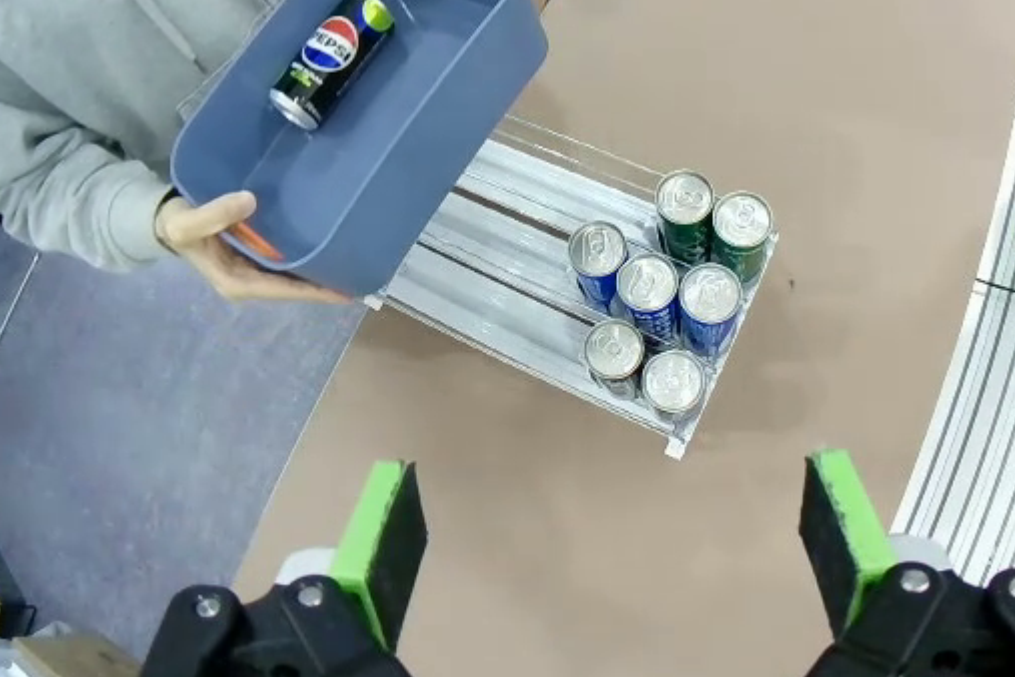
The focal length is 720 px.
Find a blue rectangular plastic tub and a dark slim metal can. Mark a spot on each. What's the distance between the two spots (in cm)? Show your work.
Blue rectangular plastic tub: at (435, 111), depth ≈ 49.6 cm
Dark slim metal can: at (741, 215), depth ≈ 60.8 cm
Difference in the image plane ≈ 24.6 cm
Depth difference = 60.8 − 49.6 = 11.2 cm
Straight-line distance = √(difference in the image plane² + depth difference²) = √(24.6² + 11.2²) = 27.0 cm
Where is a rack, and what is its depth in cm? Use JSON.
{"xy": [487, 279], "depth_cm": 75.9}
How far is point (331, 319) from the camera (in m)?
1.730
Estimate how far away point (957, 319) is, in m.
0.698
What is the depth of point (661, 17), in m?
0.863
